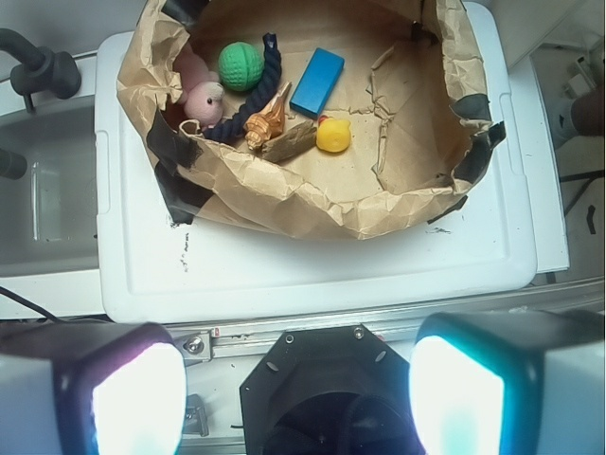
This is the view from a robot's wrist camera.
Along the camera's viewing axis, the point at (453, 193) is 18.6 centimeters out.
The distance between the camera and the point at (210, 130) comes out to 28.3 centimeters.
Between the point at (425, 183) and the point at (485, 127), the one more in the foreground is the point at (485, 127).
The point at (492, 302) has a depth from the camera of 29.7 centimeters.
The range from the camera to the point at (174, 170) is 19.9 centimeters.
The point at (558, 301) has a depth from the camera of 29.9 centimeters.
The distance from the point at (485, 127) to the point at (558, 301) is 23.7 centimeters.
